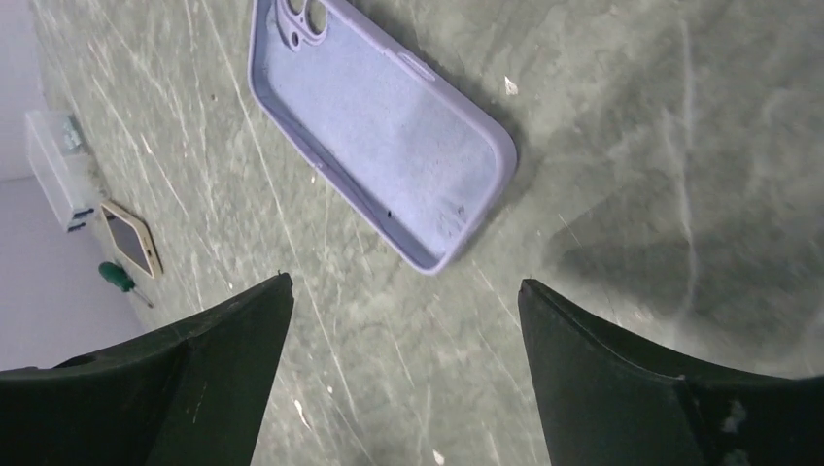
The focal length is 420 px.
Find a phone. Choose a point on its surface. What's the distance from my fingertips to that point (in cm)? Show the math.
Where the fingertips would meet: at (403, 284), depth ≈ 14.9 cm
Phone: at (129, 233), depth ≈ 52.9 cm
Ahead = object depth - fingertip depth = 52.9 - 14.9 = 38.0 cm
Right of the fingertips ≈ -36.1 cm
Down from the fingertips ≈ -1.6 cm
Distance = √(ahead² + right² + down²) = √(38.0² + (-36.1)² + (-1.6)²) = 52.4 cm
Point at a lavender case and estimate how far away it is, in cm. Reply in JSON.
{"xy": [410, 150], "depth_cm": 18.0}
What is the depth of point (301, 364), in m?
0.342
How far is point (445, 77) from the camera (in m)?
0.158
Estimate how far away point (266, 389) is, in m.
0.128
